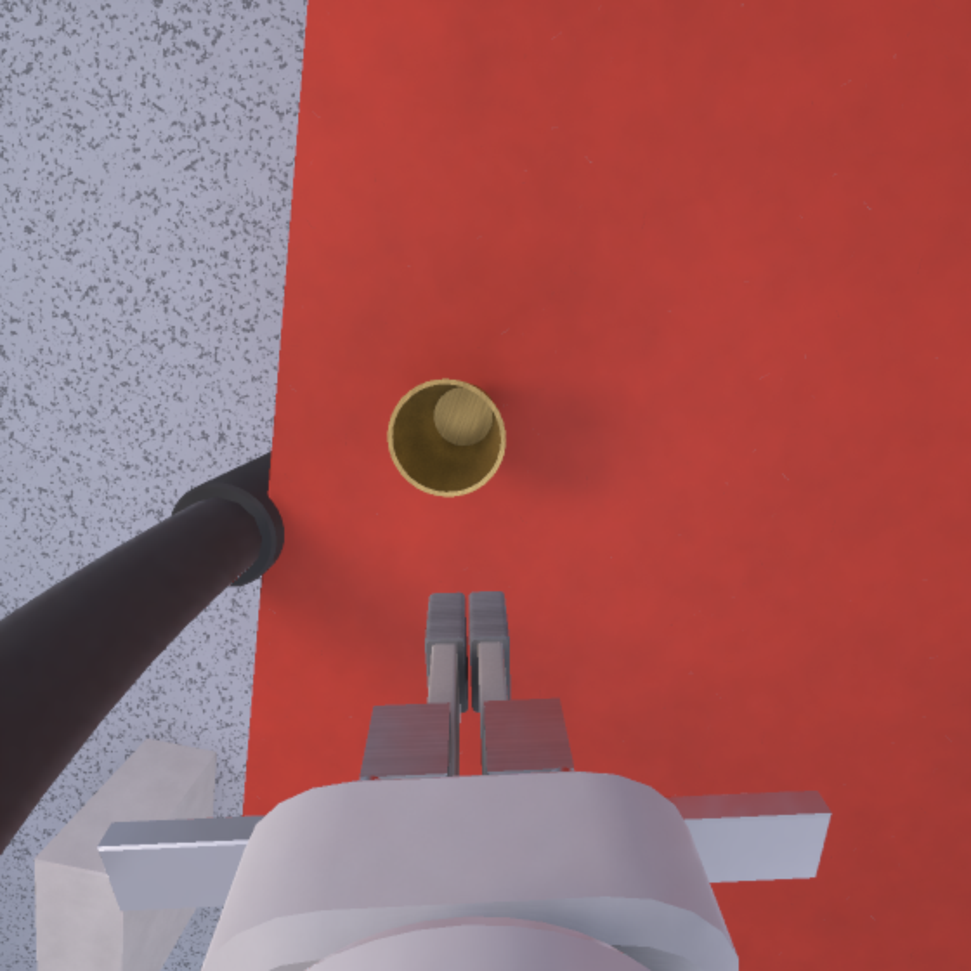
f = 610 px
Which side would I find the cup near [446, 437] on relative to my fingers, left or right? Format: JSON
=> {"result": "left"}
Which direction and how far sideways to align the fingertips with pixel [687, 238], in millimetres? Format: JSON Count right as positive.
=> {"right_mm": 159}
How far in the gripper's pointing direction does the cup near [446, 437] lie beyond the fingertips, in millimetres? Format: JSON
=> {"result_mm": 304}
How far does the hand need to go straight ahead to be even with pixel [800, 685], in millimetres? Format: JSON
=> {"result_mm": 252}
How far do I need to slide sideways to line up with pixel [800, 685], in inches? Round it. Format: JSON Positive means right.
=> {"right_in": 11}
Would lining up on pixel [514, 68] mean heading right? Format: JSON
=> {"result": true}
